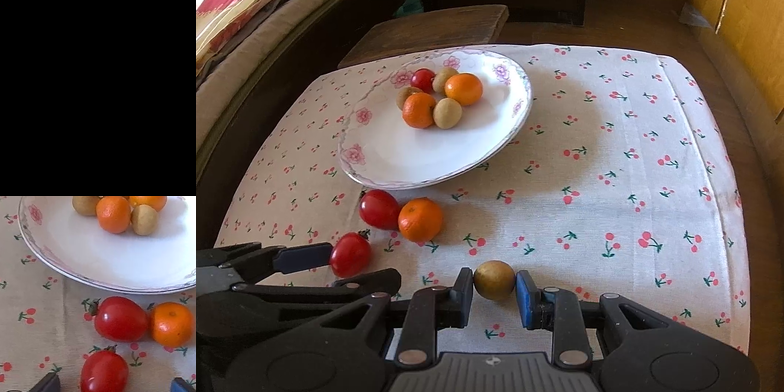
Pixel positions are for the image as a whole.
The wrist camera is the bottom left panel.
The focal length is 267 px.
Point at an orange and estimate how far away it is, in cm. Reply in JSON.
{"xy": [172, 323], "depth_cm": 17.5}
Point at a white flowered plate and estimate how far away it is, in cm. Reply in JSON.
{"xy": [118, 259], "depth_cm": 21.8}
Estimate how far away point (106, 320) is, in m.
0.171
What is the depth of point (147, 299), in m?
0.208
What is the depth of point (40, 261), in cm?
21.2
